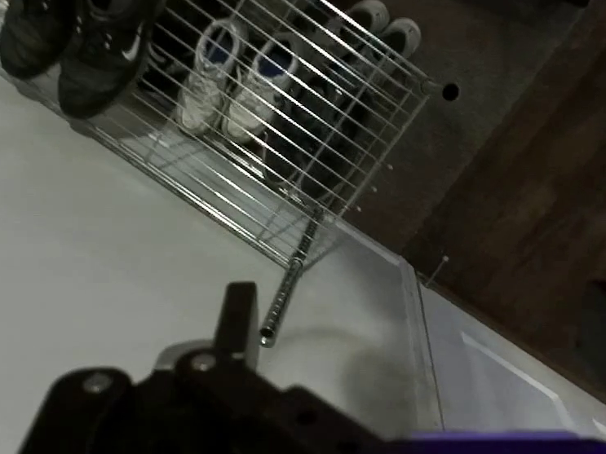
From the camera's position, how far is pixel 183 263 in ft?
3.018

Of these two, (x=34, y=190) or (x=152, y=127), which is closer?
(x=34, y=190)

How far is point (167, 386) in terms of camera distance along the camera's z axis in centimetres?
11.4

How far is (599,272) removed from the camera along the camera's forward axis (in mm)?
1764

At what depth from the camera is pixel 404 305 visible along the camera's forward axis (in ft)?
4.476

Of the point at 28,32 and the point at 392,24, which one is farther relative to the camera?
the point at 392,24

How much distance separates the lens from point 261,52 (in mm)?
1357

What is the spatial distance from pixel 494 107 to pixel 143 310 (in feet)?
3.942

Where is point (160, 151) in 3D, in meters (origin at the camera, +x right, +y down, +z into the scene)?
(-0.300, -0.159, 1.272)

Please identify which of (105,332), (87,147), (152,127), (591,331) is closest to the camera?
(591,331)

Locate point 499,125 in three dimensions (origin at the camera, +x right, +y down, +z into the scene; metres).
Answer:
(0.535, -0.277, 1.635)

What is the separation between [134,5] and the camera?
95.7 cm

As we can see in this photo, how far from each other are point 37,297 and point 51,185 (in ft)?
0.950

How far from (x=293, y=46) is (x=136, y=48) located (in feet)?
1.513

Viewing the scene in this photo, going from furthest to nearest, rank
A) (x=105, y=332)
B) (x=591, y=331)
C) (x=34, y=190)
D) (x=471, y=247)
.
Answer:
(x=471, y=247) → (x=34, y=190) → (x=105, y=332) → (x=591, y=331)

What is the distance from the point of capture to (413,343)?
3.842 ft

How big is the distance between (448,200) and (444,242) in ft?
0.426

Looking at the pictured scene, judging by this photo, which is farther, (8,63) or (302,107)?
(302,107)

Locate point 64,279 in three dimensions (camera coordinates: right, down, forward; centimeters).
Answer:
(-28.3, 6.3, 71.3)

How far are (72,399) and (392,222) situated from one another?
1.675 metres

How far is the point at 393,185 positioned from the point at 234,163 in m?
0.481

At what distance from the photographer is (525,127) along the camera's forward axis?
163.1 centimetres

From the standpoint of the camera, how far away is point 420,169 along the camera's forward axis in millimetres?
1694
